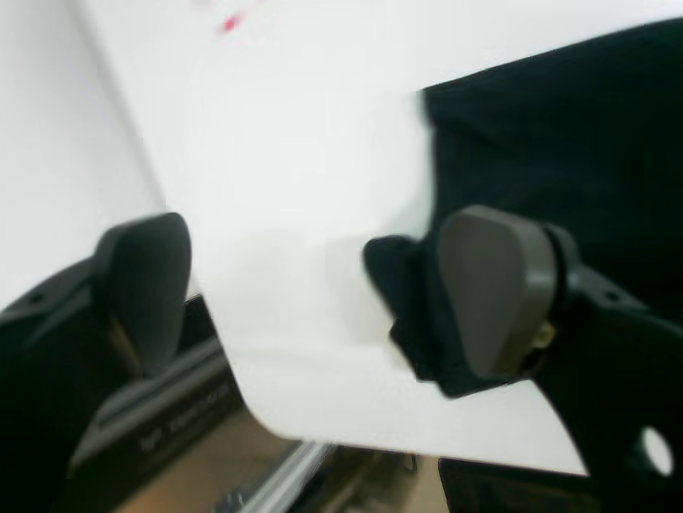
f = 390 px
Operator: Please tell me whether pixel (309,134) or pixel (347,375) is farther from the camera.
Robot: pixel (347,375)
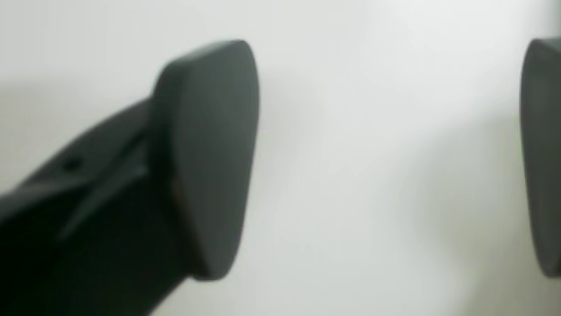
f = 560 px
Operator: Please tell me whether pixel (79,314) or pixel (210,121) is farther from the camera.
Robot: pixel (210,121)
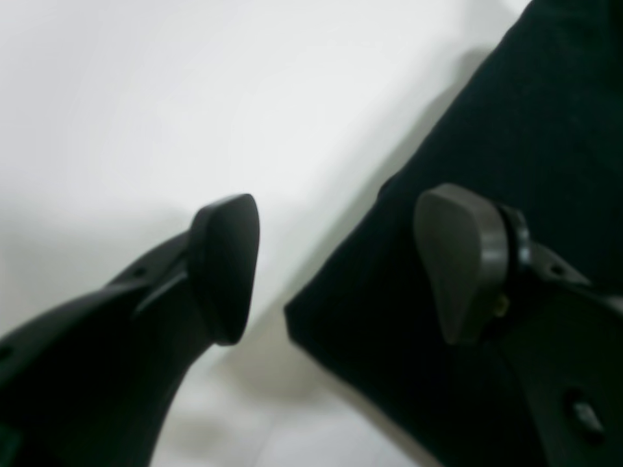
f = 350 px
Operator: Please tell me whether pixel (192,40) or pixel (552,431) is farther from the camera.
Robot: pixel (192,40)
